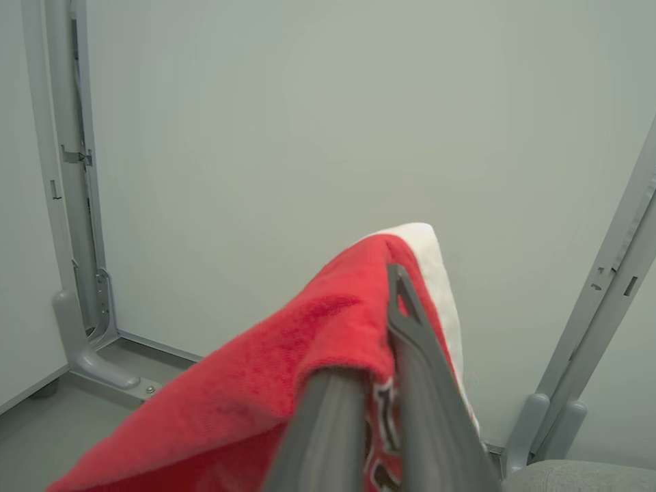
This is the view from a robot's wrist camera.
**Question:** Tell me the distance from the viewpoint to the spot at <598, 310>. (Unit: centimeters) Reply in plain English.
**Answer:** Estimated at 49.3cm.

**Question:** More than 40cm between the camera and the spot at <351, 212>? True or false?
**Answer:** true

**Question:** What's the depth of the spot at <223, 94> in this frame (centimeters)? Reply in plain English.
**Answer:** Maybe 57.7cm.

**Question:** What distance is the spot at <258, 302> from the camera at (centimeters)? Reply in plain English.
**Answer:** Somewhere near 69.1cm.

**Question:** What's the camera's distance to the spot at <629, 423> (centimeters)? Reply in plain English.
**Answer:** 50.7cm.

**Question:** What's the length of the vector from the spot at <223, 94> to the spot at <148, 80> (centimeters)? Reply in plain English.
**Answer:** About 14.2cm.

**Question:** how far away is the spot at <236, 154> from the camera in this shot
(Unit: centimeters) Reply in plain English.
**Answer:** 60.6cm from the camera.

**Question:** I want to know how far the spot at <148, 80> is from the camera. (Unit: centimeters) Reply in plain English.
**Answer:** Roughly 60.3cm from the viewpoint.

